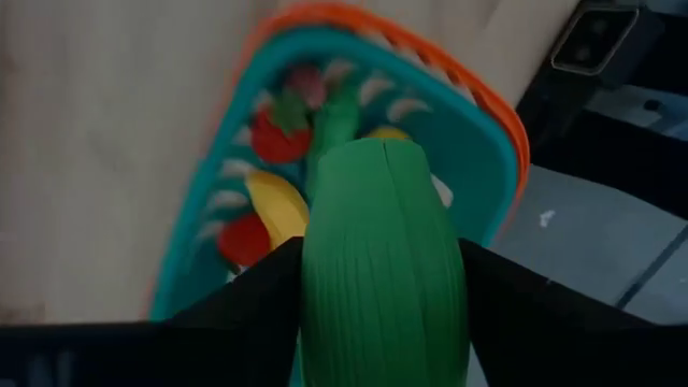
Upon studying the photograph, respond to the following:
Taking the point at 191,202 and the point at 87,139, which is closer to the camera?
the point at 191,202

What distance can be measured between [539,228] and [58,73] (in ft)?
4.80

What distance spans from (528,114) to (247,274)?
277mm

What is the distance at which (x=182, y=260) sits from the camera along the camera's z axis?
7.01 inches

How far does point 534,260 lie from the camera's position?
140.5 centimetres

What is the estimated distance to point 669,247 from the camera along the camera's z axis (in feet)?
5.05

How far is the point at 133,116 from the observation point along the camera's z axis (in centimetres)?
23.0

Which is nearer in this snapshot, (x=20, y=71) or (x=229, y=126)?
(x=229, y=126)

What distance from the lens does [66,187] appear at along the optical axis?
0.790 feet

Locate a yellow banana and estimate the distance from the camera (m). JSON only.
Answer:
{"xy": [280, 204], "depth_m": 0.242}

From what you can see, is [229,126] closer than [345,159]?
No

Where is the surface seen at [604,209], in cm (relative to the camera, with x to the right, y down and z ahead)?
(101.7, 4.7, 135.7)

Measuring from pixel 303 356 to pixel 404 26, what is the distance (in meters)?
0.22

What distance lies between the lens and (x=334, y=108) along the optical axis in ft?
0.73

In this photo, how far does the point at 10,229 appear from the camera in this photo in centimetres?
24.6

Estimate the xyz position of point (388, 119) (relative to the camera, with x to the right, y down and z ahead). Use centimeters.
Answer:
(2.9, -5.3, 24.0)

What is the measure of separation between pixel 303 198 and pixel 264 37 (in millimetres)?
131

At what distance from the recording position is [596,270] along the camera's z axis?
4.936 ft
